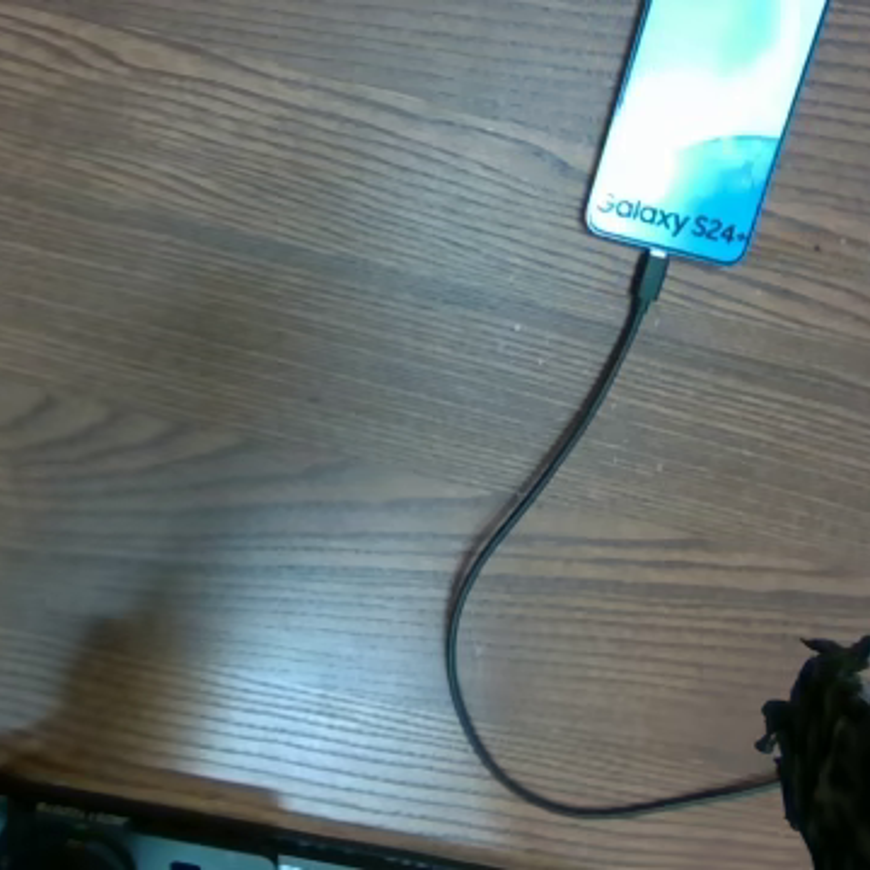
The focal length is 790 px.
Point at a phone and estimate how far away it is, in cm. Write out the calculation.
Pixel: (723, 49)
Opposite edges: (622, 91), (782, 138)
Apparent span = √((782 - 622)² + (138 - 91)²) = 167 px
Physical span ≈ 7.4 cm
Depth = focal length · physical span / apparent span = 790 · 7.4 / 167 = 35.0 cm
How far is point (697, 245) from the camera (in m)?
0.35
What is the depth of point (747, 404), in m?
0.37
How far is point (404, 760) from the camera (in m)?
0.41
